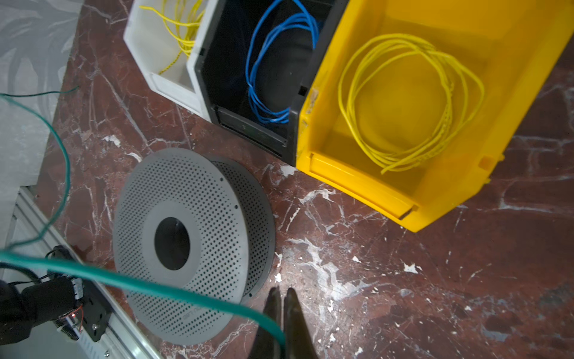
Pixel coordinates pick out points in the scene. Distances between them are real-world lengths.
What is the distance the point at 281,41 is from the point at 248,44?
43 mm

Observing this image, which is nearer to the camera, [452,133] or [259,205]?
[452,133]

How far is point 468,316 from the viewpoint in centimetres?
18.1

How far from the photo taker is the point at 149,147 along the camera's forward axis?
0.335 metres

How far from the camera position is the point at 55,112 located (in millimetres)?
447

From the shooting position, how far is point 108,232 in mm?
370

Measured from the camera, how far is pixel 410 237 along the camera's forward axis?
0.198m

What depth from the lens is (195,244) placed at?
0.694ft

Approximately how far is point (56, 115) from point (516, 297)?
776 mm

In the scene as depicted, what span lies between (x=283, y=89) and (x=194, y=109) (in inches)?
4.57

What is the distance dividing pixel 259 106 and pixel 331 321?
9.62 inches

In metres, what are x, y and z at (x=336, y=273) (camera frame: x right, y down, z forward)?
(0.063, 0.096, 0.223)

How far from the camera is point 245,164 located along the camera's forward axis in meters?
0.268

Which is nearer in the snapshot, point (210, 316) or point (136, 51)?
point (210, 316)

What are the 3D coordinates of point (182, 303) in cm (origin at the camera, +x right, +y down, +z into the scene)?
(-10.3, 12.2, 21.5)

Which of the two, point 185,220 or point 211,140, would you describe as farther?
point 211,140

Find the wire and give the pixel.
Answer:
(124,280)

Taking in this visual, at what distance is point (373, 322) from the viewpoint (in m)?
0.209
